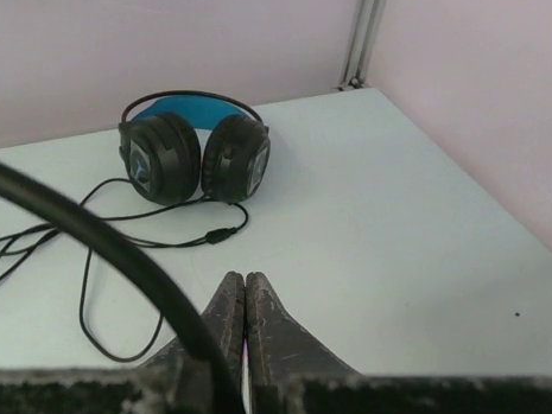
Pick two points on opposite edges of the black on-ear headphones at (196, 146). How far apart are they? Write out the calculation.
True span ≈ 16.4 cm
Edge pixels: (120, 148), (270, 145)
Span in pixels = √((270 − 120)² + (148 − 145)²) = 150 px
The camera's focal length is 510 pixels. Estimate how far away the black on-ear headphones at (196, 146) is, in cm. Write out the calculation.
Distance from the camera = focal length × true span / span in pixels = 510 × 16.4 / 150 = 55.8 cm
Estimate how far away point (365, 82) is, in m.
0.870
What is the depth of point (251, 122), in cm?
56.4
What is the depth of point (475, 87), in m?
0.653
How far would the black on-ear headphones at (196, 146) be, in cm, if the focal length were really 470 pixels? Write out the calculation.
Distance from the camera = focal length × true span / span in pixels = 470 × 16.4 / 150 = 51.4 cm
